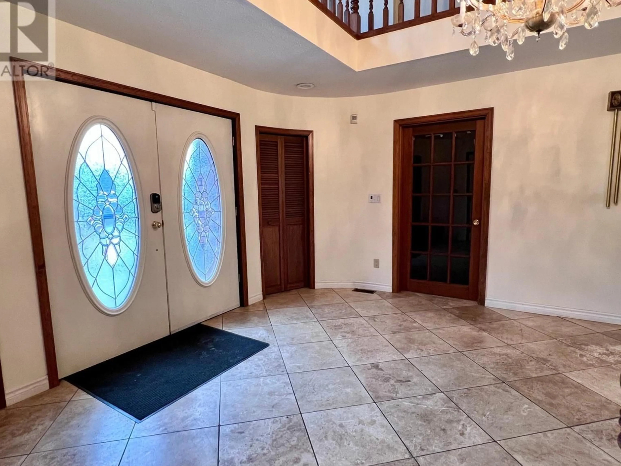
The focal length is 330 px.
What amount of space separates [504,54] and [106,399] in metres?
3.97

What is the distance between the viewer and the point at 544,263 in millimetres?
3376

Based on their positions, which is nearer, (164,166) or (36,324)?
(36,324)

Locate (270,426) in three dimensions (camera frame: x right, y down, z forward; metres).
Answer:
(-0.22, 1.07, 1.84)

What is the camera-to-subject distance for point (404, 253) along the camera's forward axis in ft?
13.7

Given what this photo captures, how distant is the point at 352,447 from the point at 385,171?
3067mm

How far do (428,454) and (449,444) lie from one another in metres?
0.14

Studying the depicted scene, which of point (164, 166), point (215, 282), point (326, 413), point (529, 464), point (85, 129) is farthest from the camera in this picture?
point (215, 282)

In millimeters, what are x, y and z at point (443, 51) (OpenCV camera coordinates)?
(1113, -1517, 2802)

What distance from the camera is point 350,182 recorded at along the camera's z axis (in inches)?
167

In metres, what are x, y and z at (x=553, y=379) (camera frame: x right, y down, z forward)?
(1.63, 0.99, 2.24)

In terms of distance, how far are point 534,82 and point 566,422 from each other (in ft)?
9.70

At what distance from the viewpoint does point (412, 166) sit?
13.1 feet

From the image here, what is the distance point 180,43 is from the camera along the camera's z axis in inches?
99.1

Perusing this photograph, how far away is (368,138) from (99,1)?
9.52 feet

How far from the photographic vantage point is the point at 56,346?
2.24m

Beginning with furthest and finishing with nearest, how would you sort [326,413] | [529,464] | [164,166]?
[164,166]
[326,413]
[529,464]

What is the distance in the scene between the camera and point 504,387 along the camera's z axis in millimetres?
2170

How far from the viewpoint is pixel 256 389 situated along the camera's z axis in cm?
219

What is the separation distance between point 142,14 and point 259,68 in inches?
44.0

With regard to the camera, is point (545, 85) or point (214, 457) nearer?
point (214, 457)

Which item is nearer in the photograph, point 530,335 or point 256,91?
point 530,335

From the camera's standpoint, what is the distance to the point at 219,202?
3.40 metres
